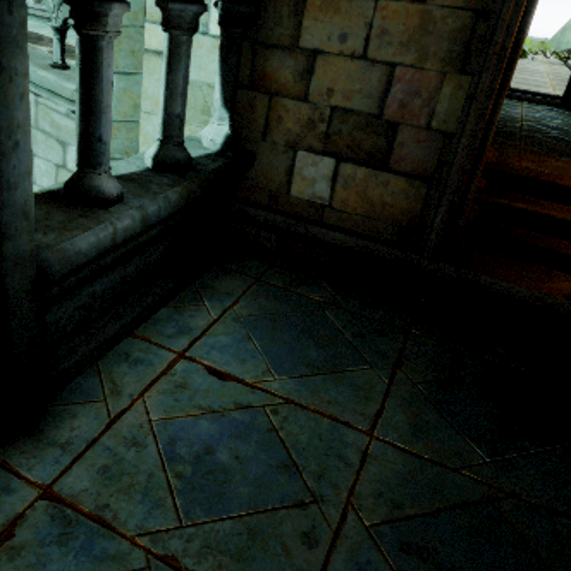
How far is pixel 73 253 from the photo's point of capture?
9.85 ft

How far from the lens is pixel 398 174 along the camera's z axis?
500cm

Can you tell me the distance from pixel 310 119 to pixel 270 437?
2.98 metres

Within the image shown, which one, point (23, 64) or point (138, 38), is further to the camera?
point (138, 38)

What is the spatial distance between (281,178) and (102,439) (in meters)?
3.17

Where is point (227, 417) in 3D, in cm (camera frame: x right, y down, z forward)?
(-37, 81, 345)

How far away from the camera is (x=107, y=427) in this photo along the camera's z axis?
3166mm

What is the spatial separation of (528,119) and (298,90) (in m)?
5.49

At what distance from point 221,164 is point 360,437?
2.52 metres

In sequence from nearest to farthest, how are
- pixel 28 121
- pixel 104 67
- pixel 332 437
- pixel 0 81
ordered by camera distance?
pixel 0 81, pixel 28 121, pixel 104 67, pixel 332 437

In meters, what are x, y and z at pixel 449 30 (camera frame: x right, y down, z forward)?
(1.26, -2.01, 4.40)

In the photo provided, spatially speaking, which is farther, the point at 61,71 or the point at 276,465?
the point at 61,71

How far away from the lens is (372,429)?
3623 millimetres

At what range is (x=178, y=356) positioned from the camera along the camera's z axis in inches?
152

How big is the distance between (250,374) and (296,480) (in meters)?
0.90

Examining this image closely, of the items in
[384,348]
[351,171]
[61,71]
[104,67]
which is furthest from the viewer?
[61,71]

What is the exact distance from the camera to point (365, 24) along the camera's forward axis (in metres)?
4.58

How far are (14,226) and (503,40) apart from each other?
374cm

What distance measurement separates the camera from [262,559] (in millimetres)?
2684

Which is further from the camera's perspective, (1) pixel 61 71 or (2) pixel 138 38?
(1) pixel 61 71

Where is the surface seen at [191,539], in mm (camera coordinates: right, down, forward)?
(-464, 1215, 2689)

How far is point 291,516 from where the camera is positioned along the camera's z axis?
2.93 metres

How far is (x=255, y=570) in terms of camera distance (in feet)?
8.64
